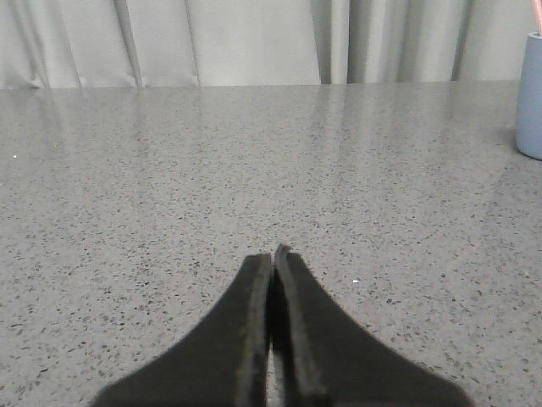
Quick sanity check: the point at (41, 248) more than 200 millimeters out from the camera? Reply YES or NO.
YES
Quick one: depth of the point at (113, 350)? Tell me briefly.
Somewhere near 190 millimeters.
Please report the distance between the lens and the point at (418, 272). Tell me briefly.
239 millimeters.
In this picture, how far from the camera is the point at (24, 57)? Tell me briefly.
The depth is 638 millimeters.
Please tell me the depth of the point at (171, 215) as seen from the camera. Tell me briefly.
The camera is 299 millimeters from the point at (171, 215).
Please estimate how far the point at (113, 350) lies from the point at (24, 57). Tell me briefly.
Somewhere around 605 millimeters.
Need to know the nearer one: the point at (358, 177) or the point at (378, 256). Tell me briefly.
The point at (378, 256).
